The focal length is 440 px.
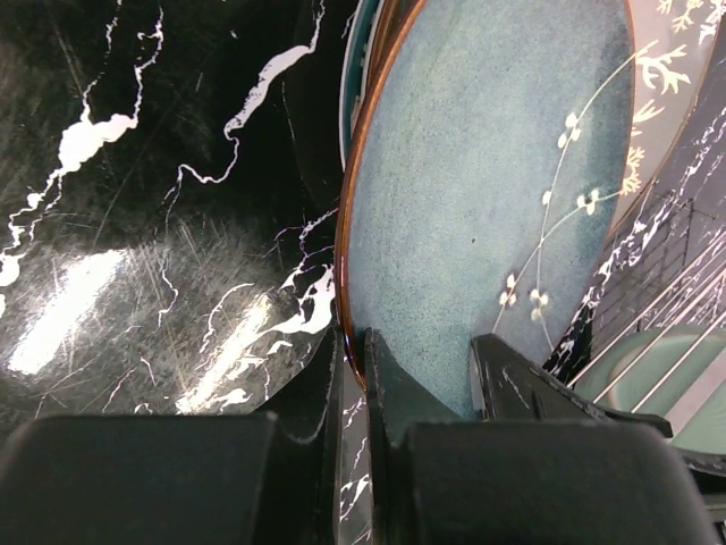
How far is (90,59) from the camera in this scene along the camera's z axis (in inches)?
5.49

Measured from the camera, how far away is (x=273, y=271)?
21.1cm

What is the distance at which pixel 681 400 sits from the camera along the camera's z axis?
35.2 centimetres

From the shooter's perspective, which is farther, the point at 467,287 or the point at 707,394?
the point at 707,394

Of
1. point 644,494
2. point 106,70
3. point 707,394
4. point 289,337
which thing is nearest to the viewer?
point 644,494

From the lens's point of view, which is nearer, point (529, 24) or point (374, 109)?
point (374, 109)

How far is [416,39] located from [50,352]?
0.569ft

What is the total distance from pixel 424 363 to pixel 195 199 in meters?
0.114

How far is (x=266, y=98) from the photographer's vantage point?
0.175 metres

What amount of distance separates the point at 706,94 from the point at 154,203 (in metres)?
0.449

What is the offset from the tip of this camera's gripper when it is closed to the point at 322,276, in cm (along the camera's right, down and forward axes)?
(-2.0, -1.9, 7.9)

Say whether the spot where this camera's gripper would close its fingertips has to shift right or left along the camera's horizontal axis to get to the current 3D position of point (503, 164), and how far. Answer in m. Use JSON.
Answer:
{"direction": "right", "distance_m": 0.057}

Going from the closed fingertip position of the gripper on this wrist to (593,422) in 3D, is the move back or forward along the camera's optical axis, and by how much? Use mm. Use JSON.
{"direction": "back", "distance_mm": 115}

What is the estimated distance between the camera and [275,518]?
0.103 ft

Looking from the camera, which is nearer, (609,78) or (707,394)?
(609,78)

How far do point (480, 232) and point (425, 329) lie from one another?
46 mm

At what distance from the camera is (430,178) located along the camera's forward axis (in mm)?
153

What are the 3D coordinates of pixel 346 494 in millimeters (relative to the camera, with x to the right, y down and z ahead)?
(-3, 34, 69)

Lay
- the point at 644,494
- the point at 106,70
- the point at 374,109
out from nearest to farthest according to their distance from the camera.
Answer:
the point at 644,494 < the point at 374,109 < the point at 106,70

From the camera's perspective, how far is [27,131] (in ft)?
0.453

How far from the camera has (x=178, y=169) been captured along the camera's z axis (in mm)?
168

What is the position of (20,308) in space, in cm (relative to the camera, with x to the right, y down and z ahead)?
(-12.4, 1.1, 15.7)

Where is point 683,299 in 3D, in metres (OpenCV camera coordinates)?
(0.420, 0.030, 0.576)

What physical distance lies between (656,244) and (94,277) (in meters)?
0.494

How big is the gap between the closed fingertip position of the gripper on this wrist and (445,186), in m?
0.061

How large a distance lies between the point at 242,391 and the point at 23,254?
4.58 inches

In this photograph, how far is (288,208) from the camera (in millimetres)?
201
